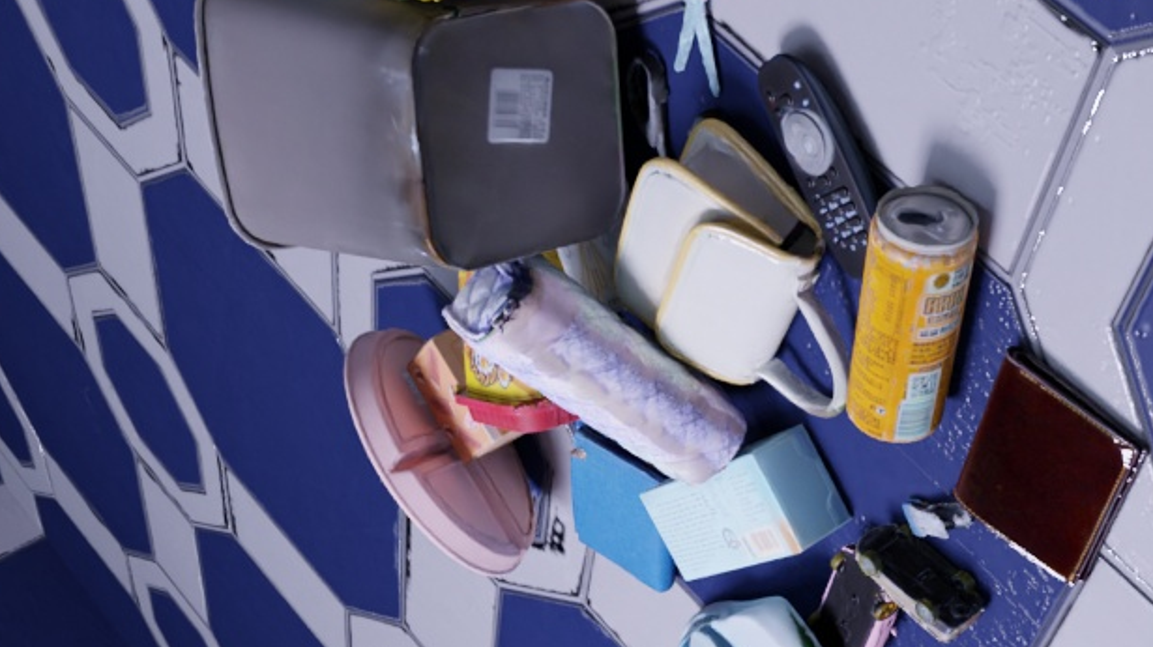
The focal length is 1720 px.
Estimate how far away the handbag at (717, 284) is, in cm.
106.7
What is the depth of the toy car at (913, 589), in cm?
109.3
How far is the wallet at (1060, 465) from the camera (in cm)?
96.6
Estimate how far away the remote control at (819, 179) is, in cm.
97.5
